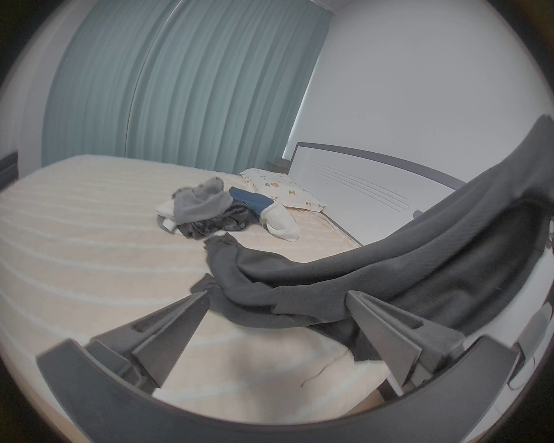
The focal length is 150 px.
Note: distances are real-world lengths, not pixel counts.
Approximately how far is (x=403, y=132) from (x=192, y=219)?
0.896 m

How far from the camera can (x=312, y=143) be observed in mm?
1099

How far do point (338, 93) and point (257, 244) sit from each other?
125.5 cm

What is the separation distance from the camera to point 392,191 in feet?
1.754

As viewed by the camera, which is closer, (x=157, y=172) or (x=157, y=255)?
(x=157, y=255)

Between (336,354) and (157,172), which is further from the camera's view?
(157,172)

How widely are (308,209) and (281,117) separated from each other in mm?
1218

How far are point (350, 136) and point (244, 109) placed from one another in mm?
1110

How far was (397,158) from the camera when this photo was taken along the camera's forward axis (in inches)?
20.36

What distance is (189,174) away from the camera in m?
0.911

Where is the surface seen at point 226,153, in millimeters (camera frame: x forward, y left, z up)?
(1450, 526, 719)

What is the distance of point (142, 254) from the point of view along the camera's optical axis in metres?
0.264

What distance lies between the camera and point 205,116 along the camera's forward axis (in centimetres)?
119.7

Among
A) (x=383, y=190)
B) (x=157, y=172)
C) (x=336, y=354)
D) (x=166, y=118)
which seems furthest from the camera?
(x=166, y=118)

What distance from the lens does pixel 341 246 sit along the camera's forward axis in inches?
25.19

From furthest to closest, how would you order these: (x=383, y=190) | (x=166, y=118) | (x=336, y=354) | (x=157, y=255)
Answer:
(x=166, y=118)
(x=383, y=190)
(x=157, y=255)
(x=336, y=354)

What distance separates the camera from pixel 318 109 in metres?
1.107

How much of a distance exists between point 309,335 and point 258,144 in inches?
67.73

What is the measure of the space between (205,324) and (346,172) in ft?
2.948

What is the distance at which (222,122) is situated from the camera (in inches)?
50.33

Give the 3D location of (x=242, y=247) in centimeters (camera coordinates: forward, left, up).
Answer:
(36.6, 8.5, -6.4)

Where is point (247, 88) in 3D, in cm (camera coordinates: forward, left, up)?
(117.6, 29.5, 132.9)

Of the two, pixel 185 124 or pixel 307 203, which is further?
pixel 185 124
